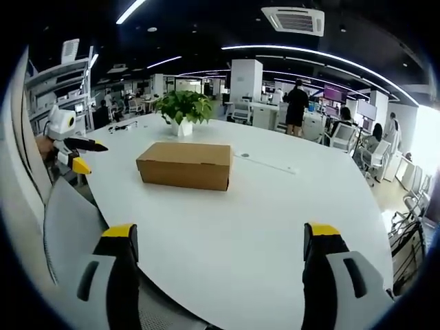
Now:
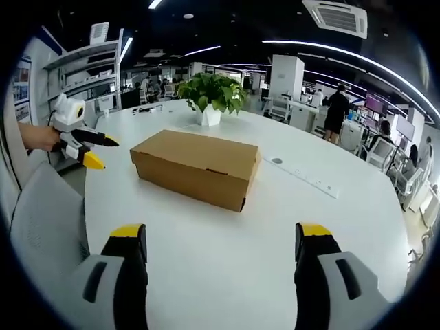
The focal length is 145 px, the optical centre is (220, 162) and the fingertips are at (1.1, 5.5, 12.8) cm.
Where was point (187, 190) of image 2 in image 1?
[184, 183]
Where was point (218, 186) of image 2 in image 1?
[208, 174]
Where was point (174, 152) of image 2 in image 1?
[174, 157]
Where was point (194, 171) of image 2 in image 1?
[191, 167]
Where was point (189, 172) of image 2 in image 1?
[185, 169]
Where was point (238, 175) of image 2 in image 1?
[222, 164]
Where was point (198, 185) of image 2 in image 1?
[194, 177]
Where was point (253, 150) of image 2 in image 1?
[227, 148]
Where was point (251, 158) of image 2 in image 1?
[228, 153]
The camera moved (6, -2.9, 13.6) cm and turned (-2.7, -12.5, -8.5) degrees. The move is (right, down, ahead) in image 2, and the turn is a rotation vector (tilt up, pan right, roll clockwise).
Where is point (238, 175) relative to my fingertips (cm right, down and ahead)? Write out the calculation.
In image 1: (222, 164)
Lens distortion: too large to triangulate
Depth ≈ 25.2 cm
Right of the camera = (x - centre x) × depth / focal length = (238 - 220) × 25.2 / 145 = 3.1 cm
Down from the camera = (y - centre y) × depth / focal length = (175 - 162) × 25.2 / 145 = 2.3 cm
From the fingertips = (right, down, depth) - fingertips = (3.1, 2.3, 25.2) - (1.1, 5.5, 12.8) = (2.0, -3.2, 12.4) cm
Is that point where the fingertips would close? no
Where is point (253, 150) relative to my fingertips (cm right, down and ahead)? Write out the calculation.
In image 1: (227, 148)
Lens distortion: small
With the camera's turn undone = (227, 148) rotated by (2.7, 12.5, 8.5) degrees = (262, 144)
Disparity in x = 262 - 253 = 9 px, too small to triangulate
Depth ≈ 34.4 cm
Right of the camera ≈ 8.0 cm
Down from the camera ≈ -3.0 cm
From the fingertips = (right, down, depth) - fingertips = (8.0, -3.0, 34.4) - (1.1, 5.5, 12.8) = (6.9, -8.5, 21.6) cm
Is that point where the fingertips would close? no
